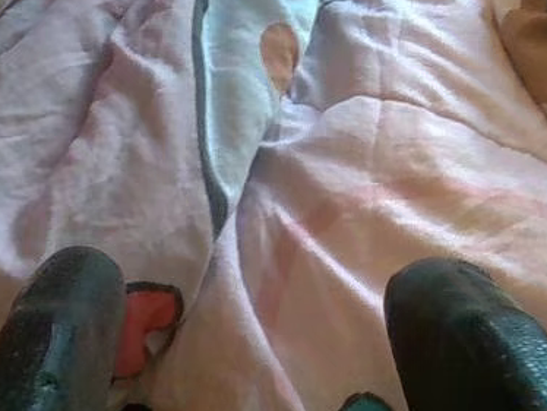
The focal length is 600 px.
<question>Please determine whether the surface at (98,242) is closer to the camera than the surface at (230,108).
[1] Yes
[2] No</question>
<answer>1</answer>
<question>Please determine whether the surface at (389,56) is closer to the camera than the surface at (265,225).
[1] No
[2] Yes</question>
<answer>1</answer>
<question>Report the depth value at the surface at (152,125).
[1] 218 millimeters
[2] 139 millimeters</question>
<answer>1</answer>
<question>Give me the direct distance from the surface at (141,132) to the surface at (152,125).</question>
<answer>5 millimeters</answer>
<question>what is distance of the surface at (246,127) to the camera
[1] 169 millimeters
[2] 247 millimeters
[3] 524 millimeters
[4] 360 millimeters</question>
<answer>2</answer>
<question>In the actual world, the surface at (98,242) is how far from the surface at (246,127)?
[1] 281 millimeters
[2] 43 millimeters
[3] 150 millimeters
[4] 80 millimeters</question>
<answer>4</answer>
